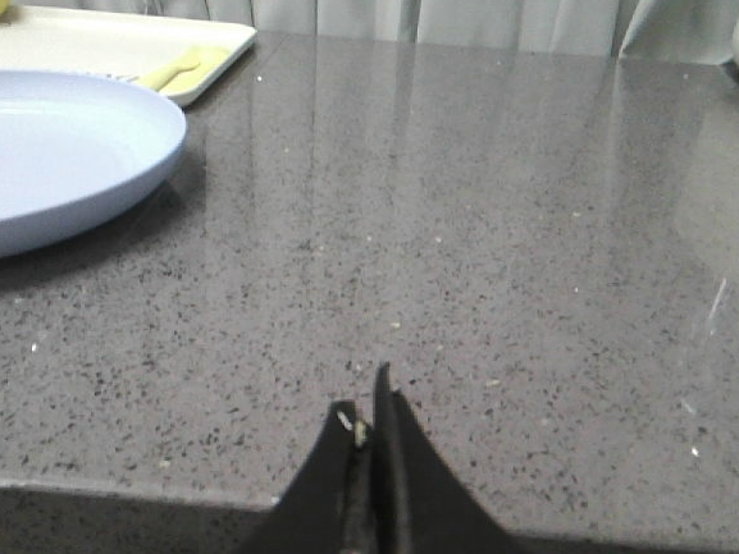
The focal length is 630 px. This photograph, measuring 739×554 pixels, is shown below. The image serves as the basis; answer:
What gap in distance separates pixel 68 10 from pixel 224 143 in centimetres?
38.5

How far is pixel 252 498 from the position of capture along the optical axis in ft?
0.579

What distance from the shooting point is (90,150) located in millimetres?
369

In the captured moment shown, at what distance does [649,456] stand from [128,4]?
72.1 centimetres

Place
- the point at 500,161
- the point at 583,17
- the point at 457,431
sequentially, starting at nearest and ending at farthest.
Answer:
the point at 457,431
the point at 500,161
the point at 583,17

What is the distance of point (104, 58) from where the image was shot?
1.815 feet

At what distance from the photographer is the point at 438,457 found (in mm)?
91

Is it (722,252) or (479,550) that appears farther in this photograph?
(722,252)

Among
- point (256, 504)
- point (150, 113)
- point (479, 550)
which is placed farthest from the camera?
point (150, 113)

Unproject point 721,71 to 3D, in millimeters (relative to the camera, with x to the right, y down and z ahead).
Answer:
(372, -218, 678)

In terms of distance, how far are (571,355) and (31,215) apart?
21.3 centimetres

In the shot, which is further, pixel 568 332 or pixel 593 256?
pixel 593 256

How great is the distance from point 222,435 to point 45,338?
0.274 ft

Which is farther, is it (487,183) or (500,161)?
(500,161)

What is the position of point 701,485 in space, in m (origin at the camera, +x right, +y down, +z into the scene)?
(0.099, 0.062, 0.192)

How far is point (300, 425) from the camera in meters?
0.200

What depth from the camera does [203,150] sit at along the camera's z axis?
394mm

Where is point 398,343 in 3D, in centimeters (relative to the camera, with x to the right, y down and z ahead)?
(1.1, 2.5, 24.0)

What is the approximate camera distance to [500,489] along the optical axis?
0.185 m

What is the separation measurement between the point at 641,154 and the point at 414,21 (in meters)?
0.359

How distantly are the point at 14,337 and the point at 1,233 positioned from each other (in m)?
0.042

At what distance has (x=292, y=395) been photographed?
21.1cm

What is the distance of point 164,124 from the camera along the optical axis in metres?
0.360
